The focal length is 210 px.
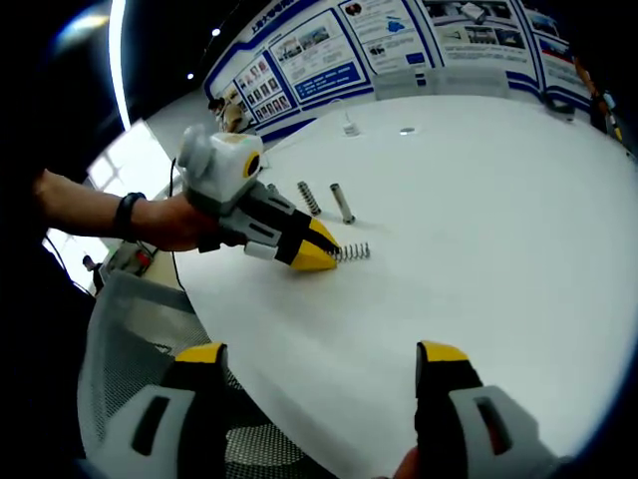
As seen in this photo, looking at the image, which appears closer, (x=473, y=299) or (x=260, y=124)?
(x=473, y=299)

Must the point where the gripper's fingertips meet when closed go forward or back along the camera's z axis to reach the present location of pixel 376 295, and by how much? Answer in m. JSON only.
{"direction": "forward", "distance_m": 0.063}

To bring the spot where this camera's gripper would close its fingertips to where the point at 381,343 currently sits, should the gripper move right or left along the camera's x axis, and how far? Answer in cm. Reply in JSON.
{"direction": "right", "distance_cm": 4.4}

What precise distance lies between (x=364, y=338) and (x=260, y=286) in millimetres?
154

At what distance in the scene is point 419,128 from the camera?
17.02 inches

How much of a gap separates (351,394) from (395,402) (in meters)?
0.035

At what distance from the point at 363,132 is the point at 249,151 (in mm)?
498

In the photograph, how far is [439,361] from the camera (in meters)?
0.080

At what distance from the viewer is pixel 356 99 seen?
6.552 ft

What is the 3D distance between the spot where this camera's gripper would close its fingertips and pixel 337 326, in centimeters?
5.8

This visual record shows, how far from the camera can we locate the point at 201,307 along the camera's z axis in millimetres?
284

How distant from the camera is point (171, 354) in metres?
0.208

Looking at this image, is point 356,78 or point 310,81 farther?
point 310,81

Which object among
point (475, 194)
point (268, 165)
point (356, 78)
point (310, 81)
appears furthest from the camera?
point (310, 81)

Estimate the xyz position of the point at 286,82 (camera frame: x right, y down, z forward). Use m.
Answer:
(-0.500, -2.298, 2.236)

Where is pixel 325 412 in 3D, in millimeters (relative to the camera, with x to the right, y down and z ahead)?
(2, 131, 128)

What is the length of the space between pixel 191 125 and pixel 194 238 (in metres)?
4.878

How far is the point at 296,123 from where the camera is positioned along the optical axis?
9.256 ft

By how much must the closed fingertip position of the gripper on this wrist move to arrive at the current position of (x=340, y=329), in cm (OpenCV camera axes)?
(1.2, 1.3, 5.3)

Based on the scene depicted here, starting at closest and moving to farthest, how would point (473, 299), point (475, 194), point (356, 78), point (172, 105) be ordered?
point (473, 299) → point (475, 194) → point (356, 78) → point (172, 105)

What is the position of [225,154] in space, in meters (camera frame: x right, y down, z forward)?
(-0.080, -0.077, 0.148)

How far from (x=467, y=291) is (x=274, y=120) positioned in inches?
144.89

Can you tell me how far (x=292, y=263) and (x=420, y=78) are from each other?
2240mm

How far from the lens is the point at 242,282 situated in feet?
0.929

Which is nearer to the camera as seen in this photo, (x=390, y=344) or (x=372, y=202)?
(x=390, y=344)

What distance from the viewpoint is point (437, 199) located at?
0.241m

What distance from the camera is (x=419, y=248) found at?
203 mm
